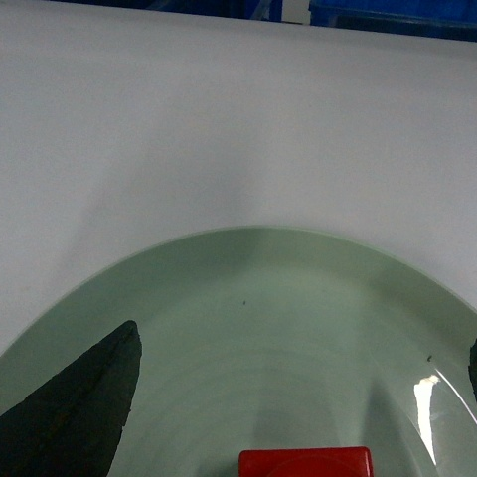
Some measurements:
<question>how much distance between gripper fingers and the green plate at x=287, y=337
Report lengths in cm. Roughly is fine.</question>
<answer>4 centimeters</answer>
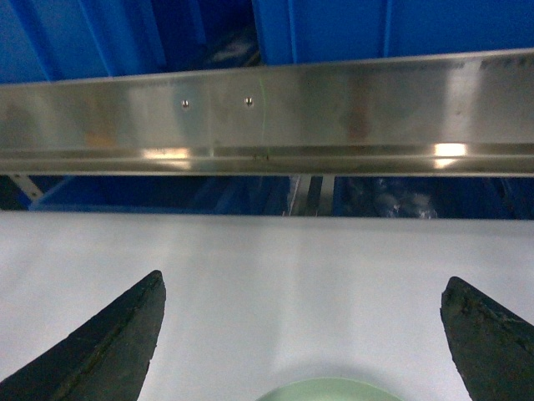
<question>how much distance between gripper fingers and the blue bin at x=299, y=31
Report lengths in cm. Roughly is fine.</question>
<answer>20 centimeters</answer>
